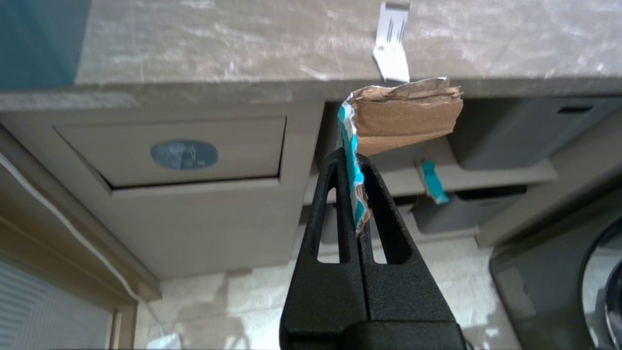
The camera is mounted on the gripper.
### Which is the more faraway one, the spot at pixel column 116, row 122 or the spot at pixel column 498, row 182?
The spot at pixel column 498, row 182.

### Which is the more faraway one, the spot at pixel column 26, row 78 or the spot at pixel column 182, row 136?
The spot at pixel column 182, row 136.

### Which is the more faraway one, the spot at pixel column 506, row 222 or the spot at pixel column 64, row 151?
The spot at pixel column 506, row 222.

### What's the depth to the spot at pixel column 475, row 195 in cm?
103.1 cm.

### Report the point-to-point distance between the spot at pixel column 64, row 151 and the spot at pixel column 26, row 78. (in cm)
18.6 cm.

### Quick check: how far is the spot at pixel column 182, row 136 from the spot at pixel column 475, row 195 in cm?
88.2 cm.

